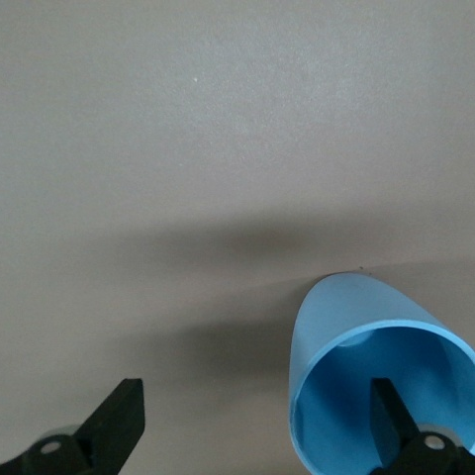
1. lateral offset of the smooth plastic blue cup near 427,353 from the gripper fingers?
Right 8.8 centimetres.
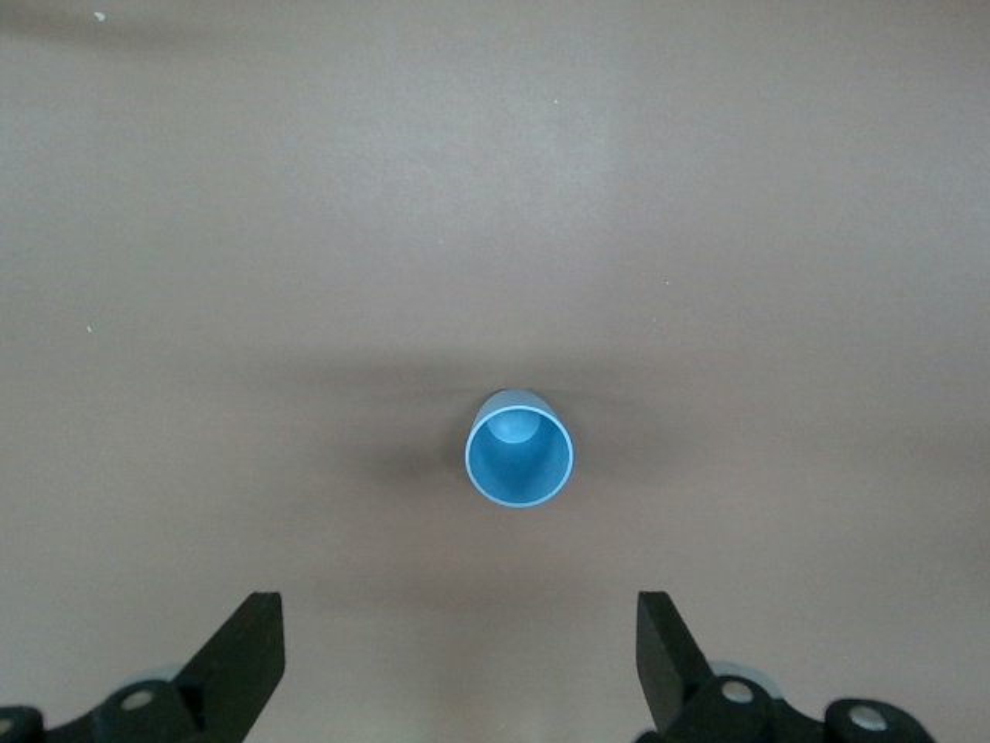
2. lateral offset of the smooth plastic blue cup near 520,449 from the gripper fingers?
Right 2.8 centimetres.
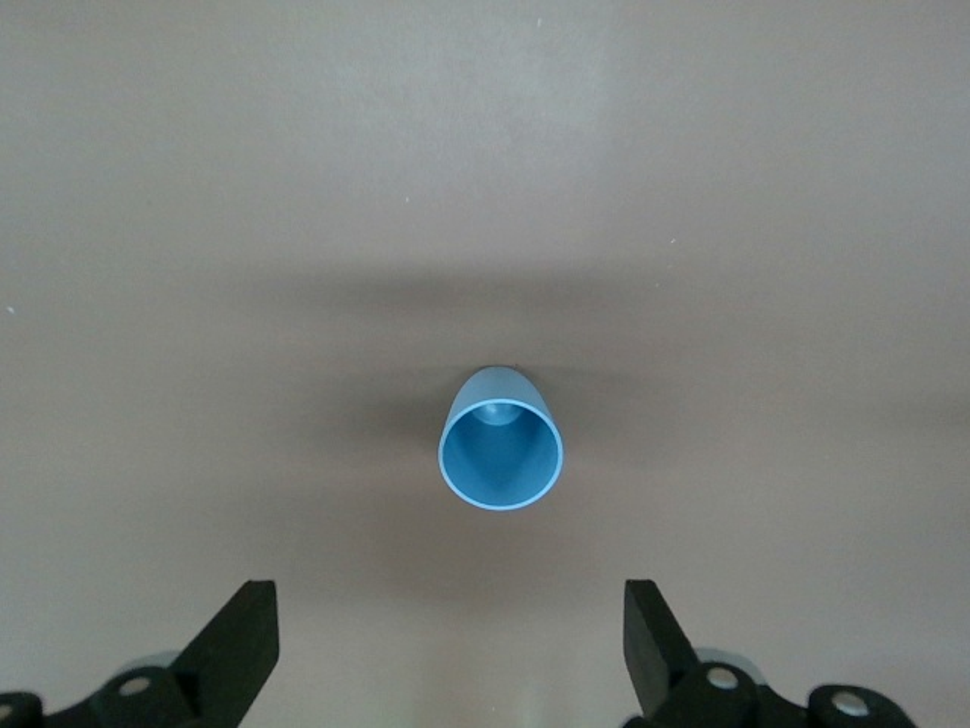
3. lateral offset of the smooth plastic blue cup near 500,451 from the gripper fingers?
Right 1.8 centimetres.
